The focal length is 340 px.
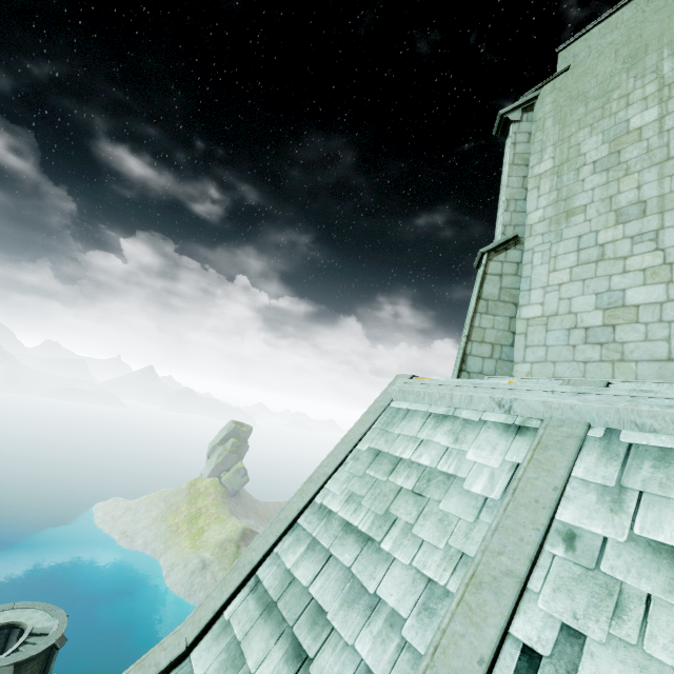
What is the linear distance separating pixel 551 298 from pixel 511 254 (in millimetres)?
1587

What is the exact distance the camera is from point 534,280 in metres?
7.94

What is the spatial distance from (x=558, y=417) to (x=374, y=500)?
313 centimetres

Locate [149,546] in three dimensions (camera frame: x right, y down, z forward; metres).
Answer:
(-37.65, 41.87, 67.50)

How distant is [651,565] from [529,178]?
8.78 meters

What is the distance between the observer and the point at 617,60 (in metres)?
7.77

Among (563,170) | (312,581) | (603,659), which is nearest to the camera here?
(603,659)

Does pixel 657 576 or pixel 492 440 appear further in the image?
pixel 492 440

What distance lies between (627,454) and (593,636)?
6.57ft

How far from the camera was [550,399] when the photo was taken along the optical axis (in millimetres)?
5117

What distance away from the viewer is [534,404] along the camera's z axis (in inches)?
205

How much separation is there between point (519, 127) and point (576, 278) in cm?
502

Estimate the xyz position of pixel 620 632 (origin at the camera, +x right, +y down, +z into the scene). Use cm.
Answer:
(240, 250, 286)

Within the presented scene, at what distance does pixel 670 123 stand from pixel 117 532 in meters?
94.4

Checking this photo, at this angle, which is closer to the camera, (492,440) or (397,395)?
(492,440)

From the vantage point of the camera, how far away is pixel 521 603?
134 inches

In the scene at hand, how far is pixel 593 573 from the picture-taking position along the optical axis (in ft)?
10.8

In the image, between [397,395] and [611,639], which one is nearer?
[611,639]

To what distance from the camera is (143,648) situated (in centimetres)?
4847

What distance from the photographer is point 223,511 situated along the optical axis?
74.4 metres

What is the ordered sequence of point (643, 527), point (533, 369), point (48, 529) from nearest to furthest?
point (643, 527) → point (533, 369) → point (48, 529)

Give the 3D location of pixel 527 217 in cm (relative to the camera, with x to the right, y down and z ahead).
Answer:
(484, -305, 859)

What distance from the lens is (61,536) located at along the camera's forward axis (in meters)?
68.8
